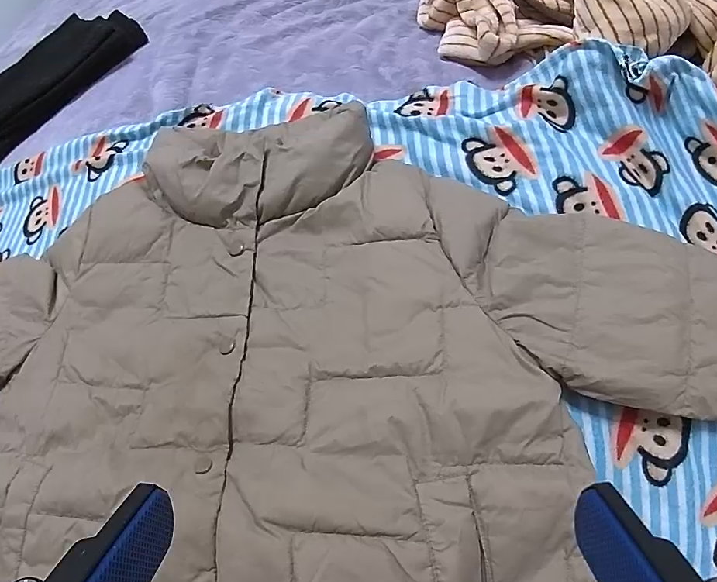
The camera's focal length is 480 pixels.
the crumpled striped orange garment at (656, 11) z distance from camera (centimeters): 38.4
Distance (the folded black garment at (29, 96), the tan quilted puffer jacket at (308, 414)) (centimeters): 73.7
farther of the folded black garment at (29, 96) and the tan quilted puffer jacket at (308, 414): folded black garment
point (32, 416) depth (from camera) (centimeters): 35.2
